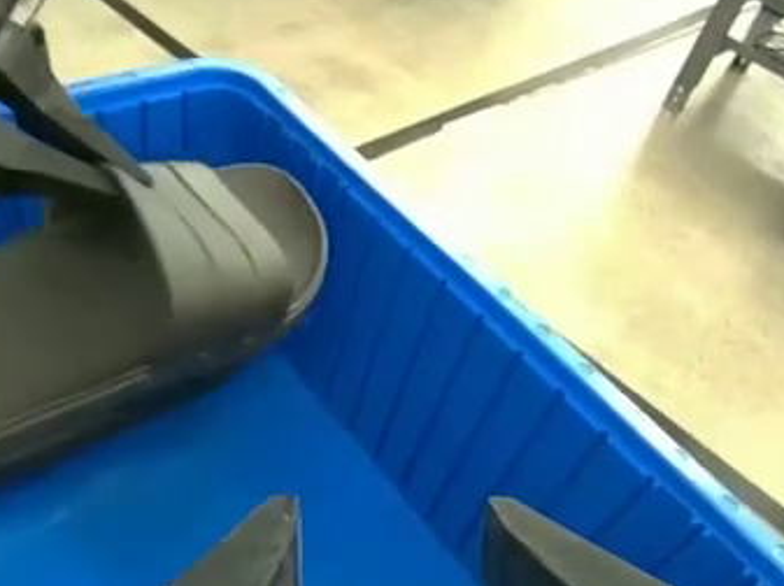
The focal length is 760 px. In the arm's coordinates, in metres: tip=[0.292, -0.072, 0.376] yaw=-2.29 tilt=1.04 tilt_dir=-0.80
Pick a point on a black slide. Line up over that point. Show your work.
Black slide: at (40, 333)
Where the gripper would land: below the picture
Error right in the picture ≈ -0.123 m
Error up in the picture ≈ 0.180 m
Picture right, in the arm's axes = (cos(yaw), sin(yaw)) = (cos(-2.29), sin(-2.29)) = (-0.659, -0.752)
Picture up, in the arm's axes = (-sin(yaw), cos(yaw)) = (0.752, -0.659)
Move = error right · picture right + error up · picture up = -0.123 · (-0.659, -0.752) + 0.180 · (0.752, -0.659) = (0.216, -0.026) m
Target = tip + move = (0.292, -0.072) + (0.216, -0.026) = (0.508, -0.098) m
Distance to move = √(0.216² + (-0.026)²) = 0.218 m
Lined up before moving (within 0.02 m)? 0.218 ≥ 0.02, so no
